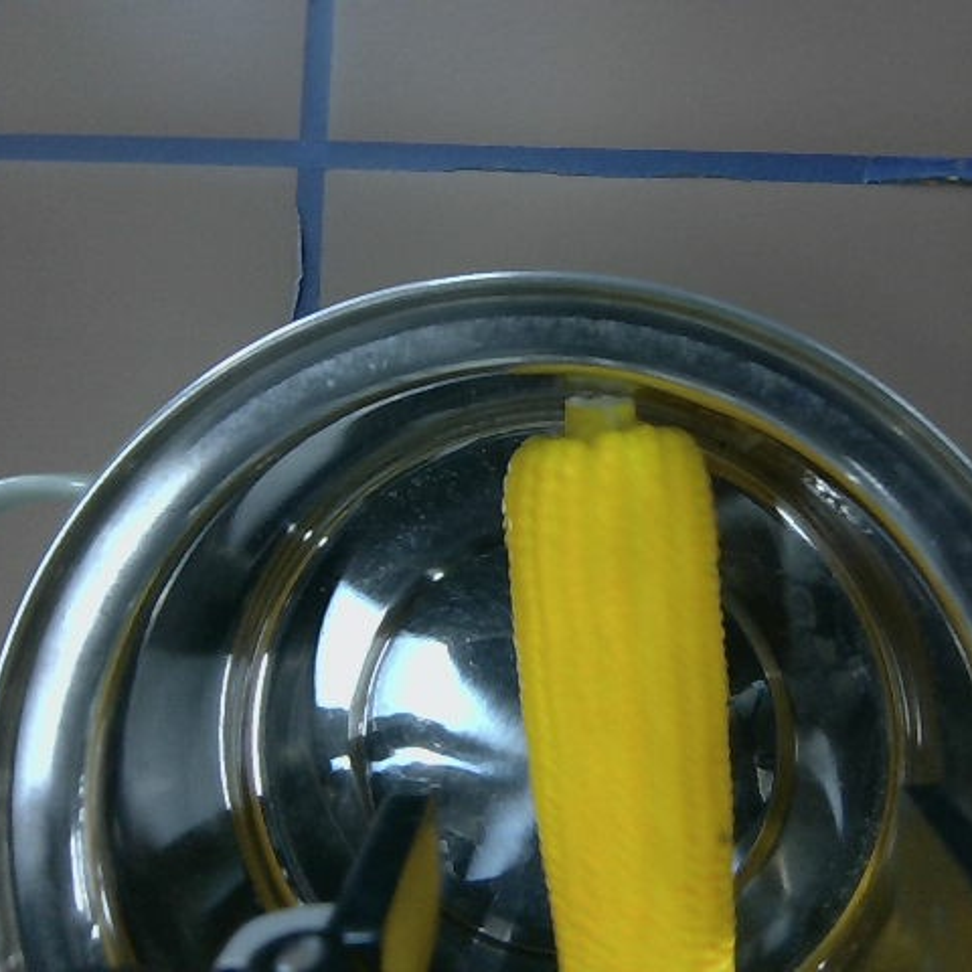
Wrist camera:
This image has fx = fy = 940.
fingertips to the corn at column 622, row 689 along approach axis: 7.2 cm
